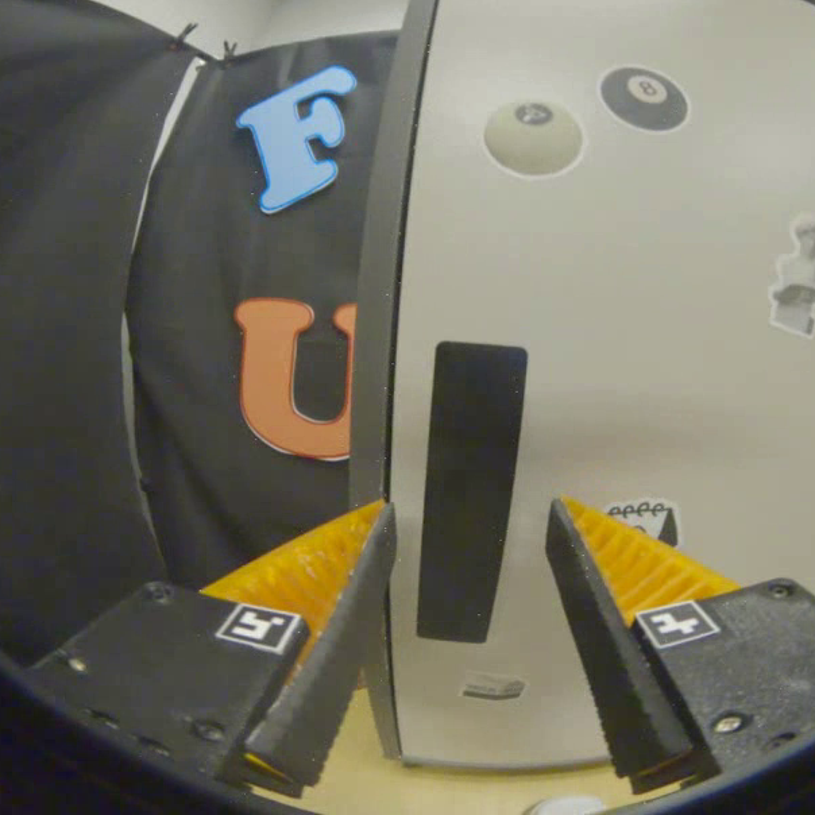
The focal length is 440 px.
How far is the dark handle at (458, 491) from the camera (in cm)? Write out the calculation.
Physical span ≈ 3.3 cm
Endpoints: (426, 488), (512, 496)
Span in pixels = √((512 - 426)² + (496 - 488)²) = 86 px
Depth = focal length · physical span / span in pixels = 440 · 3.3 / 86 = 16.9 cm
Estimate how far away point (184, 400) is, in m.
0.721
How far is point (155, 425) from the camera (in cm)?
73.2
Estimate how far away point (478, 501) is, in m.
0.162
